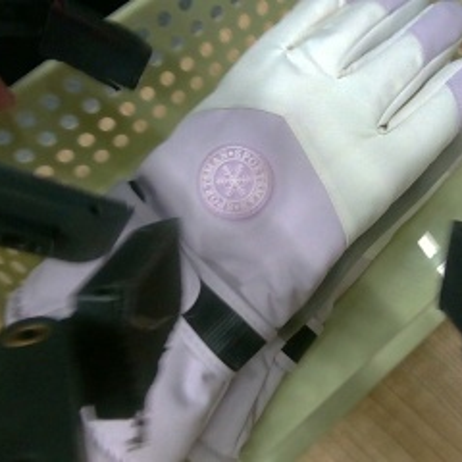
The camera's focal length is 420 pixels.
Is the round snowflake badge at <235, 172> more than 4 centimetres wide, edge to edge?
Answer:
No
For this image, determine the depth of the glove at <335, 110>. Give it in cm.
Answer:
16.7
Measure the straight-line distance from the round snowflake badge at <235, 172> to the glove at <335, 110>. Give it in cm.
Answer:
4.7
